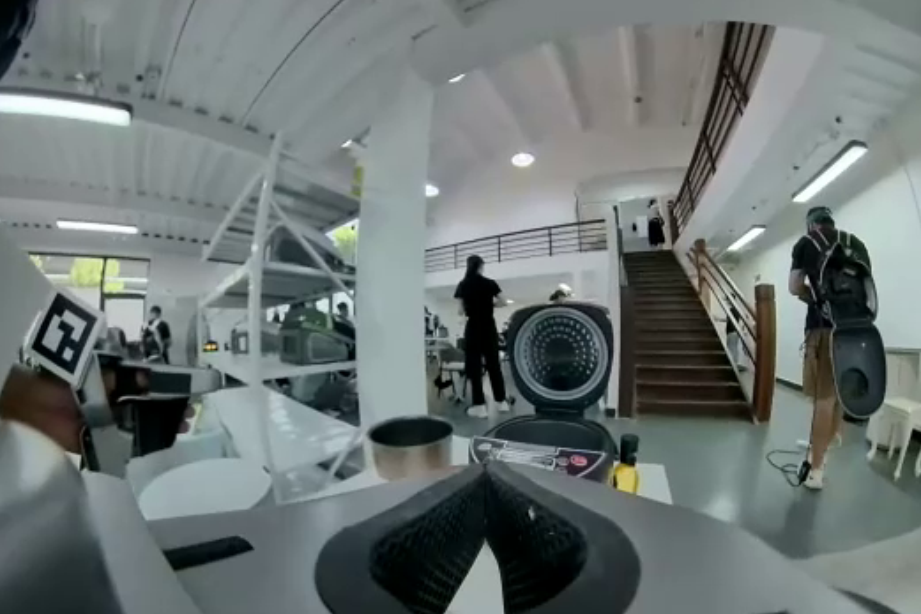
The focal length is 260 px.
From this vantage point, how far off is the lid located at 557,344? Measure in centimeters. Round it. Somewhere near 64cm.
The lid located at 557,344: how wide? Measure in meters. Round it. Just about 0.25m.
